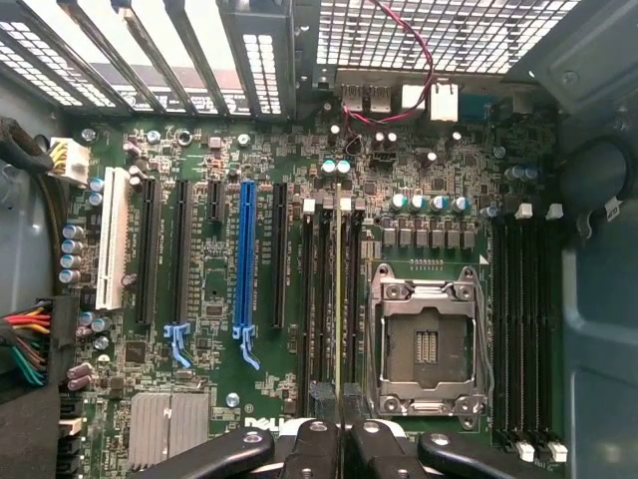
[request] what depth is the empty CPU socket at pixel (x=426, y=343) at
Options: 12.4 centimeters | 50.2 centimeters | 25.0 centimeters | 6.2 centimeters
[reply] 25.0 centimeters
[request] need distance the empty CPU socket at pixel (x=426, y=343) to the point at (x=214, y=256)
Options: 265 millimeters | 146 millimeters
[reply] 146 millimeters
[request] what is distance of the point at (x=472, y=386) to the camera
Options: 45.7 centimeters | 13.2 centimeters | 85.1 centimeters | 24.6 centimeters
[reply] 24.6 centimeters
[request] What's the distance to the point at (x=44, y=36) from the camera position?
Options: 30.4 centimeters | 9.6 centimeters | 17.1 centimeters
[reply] 17.1 centimeters
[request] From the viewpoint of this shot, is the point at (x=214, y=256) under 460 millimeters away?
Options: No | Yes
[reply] Yes
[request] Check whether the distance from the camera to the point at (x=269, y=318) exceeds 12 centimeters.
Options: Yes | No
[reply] Yes
